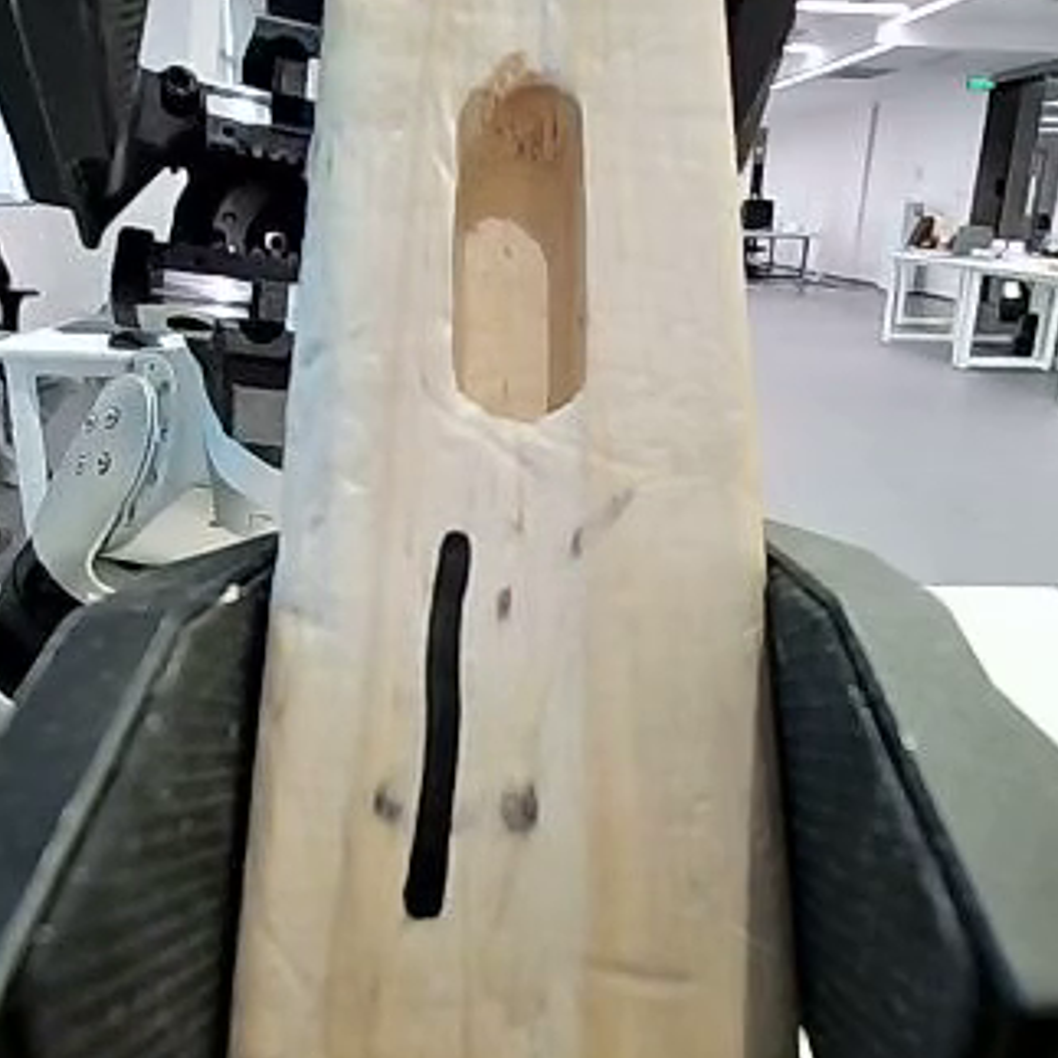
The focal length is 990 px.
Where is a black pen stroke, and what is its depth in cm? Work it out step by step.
Position in the image: (430, 728)
Endpoints: (423, 919), (458, 531)
Span in pixels = √((458 - 423)² + (919 - 531)²) = 390 px
Physical span ≈ 2.9 cm
Depth = focal length · physical span / span in pixels = 990 · 2.9 / 390 = 7.4 cm
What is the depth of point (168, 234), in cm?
16.2
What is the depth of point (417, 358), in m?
0.083
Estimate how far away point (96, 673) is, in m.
0.067
